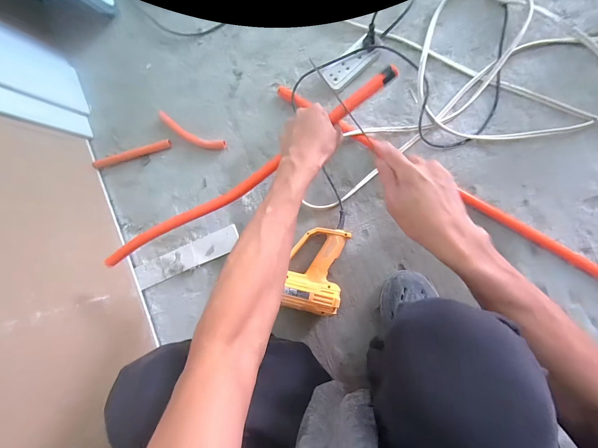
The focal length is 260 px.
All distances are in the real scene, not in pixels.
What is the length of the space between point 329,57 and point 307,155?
46.0 cm

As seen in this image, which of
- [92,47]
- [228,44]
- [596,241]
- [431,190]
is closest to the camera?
[431,190]

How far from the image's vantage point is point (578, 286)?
552 mm

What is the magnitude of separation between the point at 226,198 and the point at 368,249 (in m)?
0.348

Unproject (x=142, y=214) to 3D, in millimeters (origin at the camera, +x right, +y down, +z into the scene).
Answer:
(-438, -26, 721)

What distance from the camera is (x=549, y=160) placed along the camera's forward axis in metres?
0.565

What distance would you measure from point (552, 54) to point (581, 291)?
1.750 ft

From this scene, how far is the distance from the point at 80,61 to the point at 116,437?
1.008 metres

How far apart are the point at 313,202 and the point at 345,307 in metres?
0.261

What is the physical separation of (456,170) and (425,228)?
15.62 inches

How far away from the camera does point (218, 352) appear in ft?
0.746

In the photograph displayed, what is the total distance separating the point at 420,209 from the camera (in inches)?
11.27

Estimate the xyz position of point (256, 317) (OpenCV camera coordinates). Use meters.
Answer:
(-0.043, 0.094, 0.260)

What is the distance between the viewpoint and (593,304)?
545 millimetres

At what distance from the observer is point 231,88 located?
2.280ft

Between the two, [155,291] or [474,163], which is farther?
[155,291]

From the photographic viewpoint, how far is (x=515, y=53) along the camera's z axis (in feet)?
1.984

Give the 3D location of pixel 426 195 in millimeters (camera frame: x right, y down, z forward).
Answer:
(139, -32, 282)

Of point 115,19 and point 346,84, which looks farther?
point 115,19

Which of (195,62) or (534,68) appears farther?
(195,62)

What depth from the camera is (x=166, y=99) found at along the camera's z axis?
0.716m

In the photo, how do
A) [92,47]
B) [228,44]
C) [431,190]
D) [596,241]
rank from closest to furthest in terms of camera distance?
[431,190] → [596,241] → [228,44] → [92,47]

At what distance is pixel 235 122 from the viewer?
0.686m
